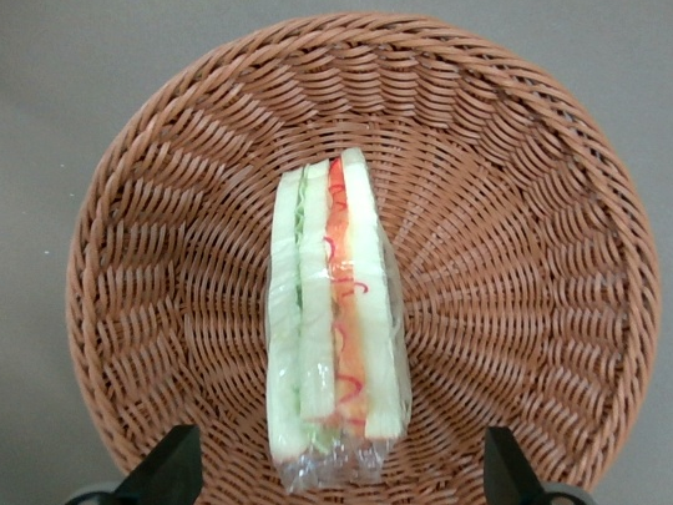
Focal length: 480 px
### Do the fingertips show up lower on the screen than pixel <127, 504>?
No.

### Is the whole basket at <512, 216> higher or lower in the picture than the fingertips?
In the picture, the whole basket at <512, 216> appears higher than the fingertips.

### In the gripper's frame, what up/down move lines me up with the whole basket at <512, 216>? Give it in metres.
Shift 0.069 metres up.

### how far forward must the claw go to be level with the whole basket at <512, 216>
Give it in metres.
0.120 metres in the pointing direction.

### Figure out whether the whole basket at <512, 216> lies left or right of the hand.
Right for the whole basket at <512, 216>.

